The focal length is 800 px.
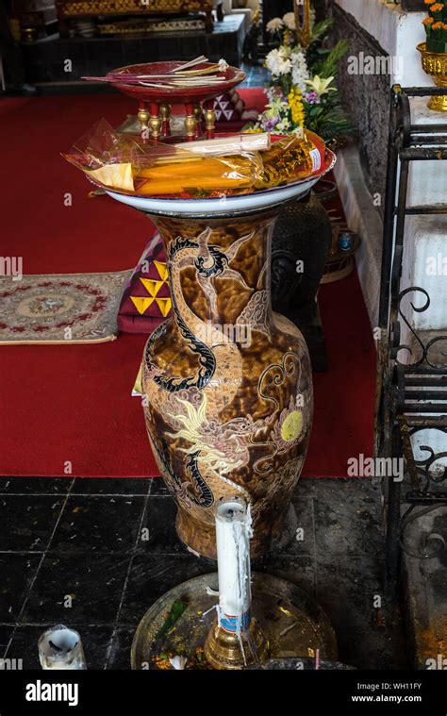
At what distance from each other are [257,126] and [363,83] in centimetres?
78

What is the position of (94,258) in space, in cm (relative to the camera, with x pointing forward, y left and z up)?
(411, 66, 51)

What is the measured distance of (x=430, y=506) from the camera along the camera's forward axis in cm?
199

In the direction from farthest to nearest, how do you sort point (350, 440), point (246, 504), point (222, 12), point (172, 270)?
point (222, 12), point (350, 440), point (172, 270), point (246, 504)

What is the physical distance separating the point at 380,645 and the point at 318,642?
16 centimetres

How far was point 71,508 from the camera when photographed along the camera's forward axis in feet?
7.39

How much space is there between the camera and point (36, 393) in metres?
2.88

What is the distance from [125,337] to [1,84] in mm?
6483

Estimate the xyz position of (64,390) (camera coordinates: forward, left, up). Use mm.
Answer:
(2887, 571, -115)

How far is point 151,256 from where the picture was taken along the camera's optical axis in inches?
127

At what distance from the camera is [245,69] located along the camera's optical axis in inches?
378

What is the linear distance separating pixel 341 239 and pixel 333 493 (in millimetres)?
1754

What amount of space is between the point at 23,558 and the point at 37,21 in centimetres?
870

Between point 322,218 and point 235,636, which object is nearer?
point 235,636

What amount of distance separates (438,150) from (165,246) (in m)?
0.62

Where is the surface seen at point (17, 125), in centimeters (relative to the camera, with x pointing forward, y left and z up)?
(716, 184, 207)

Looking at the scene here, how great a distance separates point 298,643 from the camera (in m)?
1.71

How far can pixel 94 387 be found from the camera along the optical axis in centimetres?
289

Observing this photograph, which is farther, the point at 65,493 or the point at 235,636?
the point at 65,493

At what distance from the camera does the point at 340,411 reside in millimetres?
2678

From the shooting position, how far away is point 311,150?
1.64m

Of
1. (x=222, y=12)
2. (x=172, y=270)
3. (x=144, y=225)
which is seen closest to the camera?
(x=172, y=270)

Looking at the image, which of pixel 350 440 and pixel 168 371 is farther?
pixel 350 440
